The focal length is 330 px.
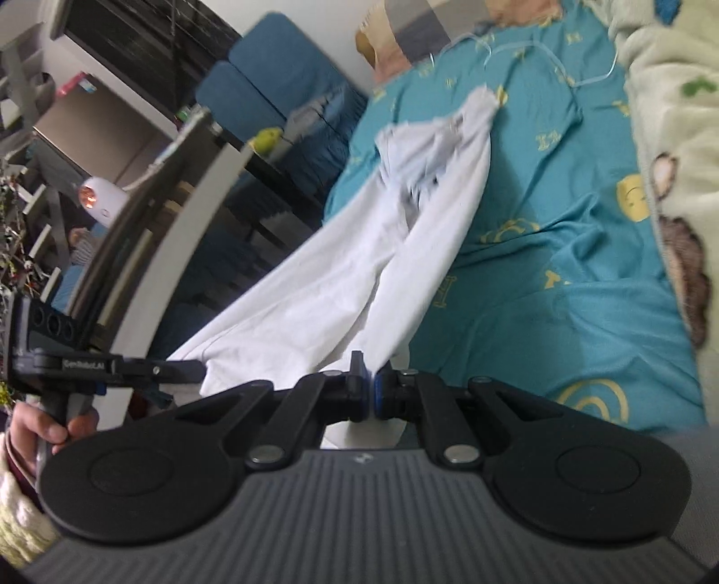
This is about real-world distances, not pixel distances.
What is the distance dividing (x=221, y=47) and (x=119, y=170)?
992 mm

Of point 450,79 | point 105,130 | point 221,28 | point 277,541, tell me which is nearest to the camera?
point 277,541

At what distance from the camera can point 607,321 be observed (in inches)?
8.79

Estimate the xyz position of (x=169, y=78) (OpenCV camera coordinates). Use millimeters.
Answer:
(-1186, -1225, 1490)

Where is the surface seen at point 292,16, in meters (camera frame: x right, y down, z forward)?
(-0.330, -1.198, 1.138)

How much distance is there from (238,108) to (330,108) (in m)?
0.616

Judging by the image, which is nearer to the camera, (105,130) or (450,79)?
(450,79)

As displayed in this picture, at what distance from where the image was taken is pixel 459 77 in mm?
547

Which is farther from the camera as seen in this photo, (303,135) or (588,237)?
(303,135)

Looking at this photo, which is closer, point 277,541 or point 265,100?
point 277,541

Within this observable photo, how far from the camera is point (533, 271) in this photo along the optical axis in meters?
0.284

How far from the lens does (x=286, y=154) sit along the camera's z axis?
1.312 metres

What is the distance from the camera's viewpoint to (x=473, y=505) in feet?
0.139

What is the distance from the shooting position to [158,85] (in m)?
1.527

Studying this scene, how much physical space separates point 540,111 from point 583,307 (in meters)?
0.308

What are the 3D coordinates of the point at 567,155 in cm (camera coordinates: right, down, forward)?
(23.2, -14.4, 31.4)

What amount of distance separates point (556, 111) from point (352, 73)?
1.329 metres

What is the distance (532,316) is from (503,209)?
12.8 cm

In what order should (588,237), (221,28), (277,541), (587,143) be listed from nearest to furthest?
(277,541), (588,237), (587,143), (221,28)

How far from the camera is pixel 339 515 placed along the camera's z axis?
42 millimetres

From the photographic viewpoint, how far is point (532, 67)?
43.7cm

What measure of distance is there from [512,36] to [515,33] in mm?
14

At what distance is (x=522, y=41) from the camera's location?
1.594ft
